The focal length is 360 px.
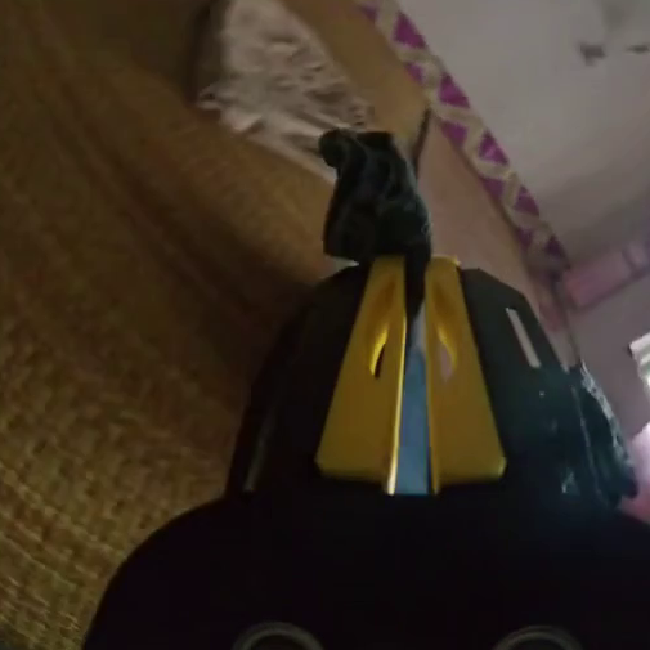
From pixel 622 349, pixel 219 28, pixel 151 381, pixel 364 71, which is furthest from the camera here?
pixel 622 349

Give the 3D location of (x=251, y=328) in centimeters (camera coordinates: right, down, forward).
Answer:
(-6.4, 0.4, 32.3)

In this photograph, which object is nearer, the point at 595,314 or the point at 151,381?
the point at 151,381

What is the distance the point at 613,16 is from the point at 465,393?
228.4 centimetres

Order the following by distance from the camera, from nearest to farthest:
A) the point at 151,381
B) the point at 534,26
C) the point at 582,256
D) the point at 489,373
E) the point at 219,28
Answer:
the point at 489,373
the point at 151,381
the point at 219,28
the point at 534,26
the point at 582,256

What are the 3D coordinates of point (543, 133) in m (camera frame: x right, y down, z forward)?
(1.198, -1.061, 1.579)

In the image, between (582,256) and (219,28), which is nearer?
(219,28)

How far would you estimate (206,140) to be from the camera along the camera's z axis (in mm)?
359

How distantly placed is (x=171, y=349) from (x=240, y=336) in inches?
2.53

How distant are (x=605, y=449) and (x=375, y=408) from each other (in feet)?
3.295

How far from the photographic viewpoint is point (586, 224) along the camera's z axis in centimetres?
186.0

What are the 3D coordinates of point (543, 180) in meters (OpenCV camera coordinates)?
(1.282, -0.837, 1.763)

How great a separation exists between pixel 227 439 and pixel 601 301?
235.4cm

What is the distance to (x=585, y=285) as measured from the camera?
1.841m

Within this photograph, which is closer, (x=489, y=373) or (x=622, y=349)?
(x=489, y=373)

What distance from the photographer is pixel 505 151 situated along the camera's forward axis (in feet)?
5.644

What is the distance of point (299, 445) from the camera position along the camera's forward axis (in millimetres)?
74

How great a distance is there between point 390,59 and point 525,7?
0.834m

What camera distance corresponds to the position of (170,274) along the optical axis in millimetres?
284

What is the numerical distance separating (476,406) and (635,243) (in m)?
2.419

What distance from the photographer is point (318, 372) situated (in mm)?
86

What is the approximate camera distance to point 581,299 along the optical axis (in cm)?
188.4

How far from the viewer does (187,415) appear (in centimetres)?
25.4
